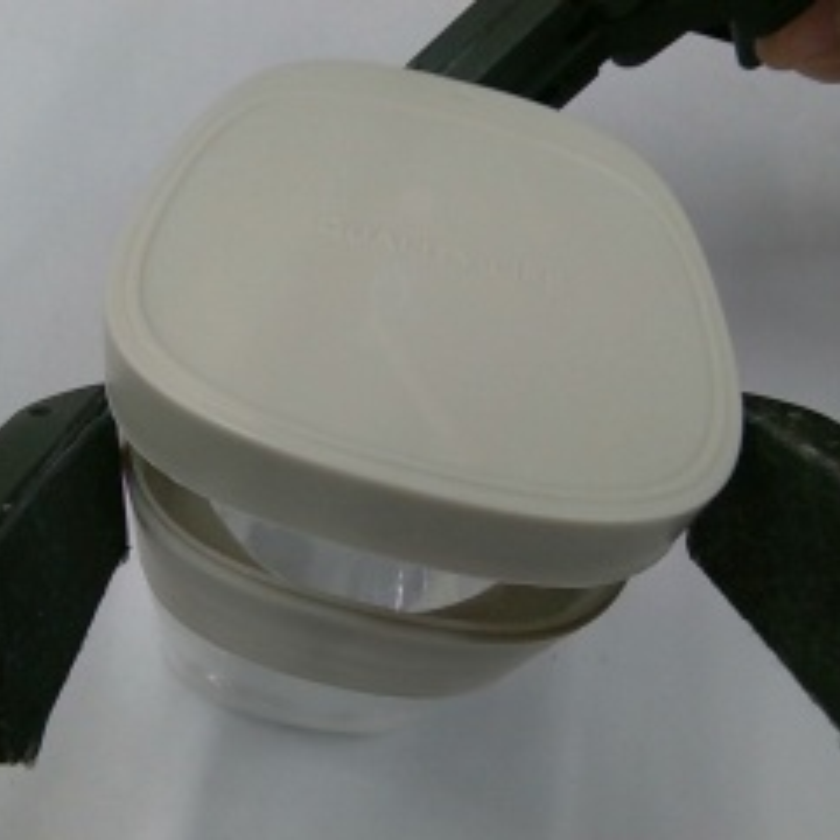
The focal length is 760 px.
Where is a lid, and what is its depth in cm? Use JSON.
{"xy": [421, 358], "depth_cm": 7.8}
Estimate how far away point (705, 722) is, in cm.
19.5
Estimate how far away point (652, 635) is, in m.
0.204
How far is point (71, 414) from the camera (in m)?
0.092
